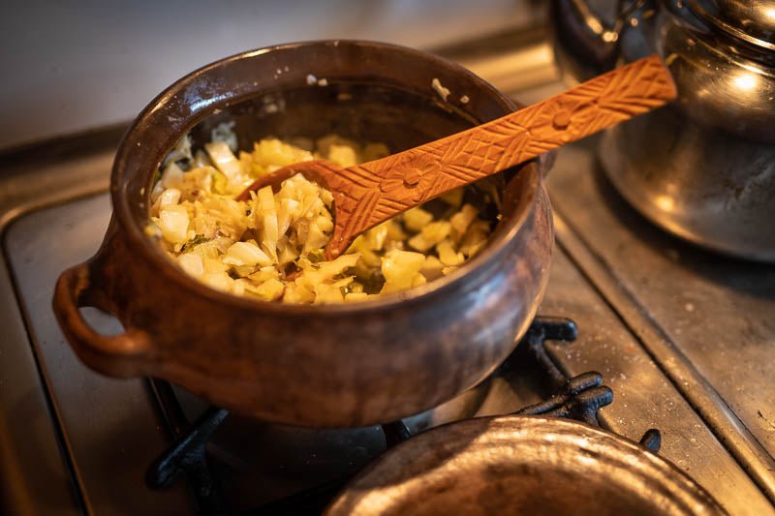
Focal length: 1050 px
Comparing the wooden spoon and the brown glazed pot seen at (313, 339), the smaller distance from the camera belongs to the brown glazed pot.
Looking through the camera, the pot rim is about 455 millimeters away.
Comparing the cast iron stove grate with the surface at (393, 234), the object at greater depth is the surface at (393, 234).
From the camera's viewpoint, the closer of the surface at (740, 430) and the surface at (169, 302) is the surface at (169, 302).
